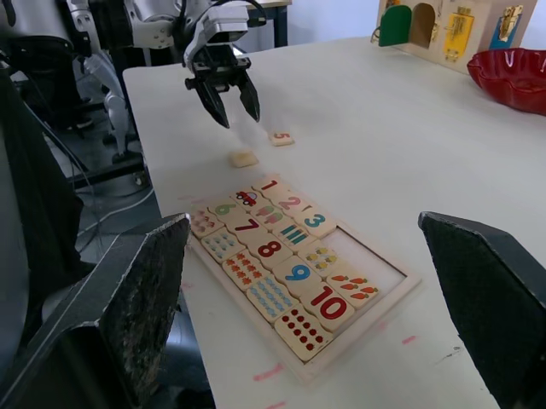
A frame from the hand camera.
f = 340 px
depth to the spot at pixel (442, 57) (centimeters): 65.7
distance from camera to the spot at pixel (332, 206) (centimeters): 34.2
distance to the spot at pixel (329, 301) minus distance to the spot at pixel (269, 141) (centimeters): -20.0
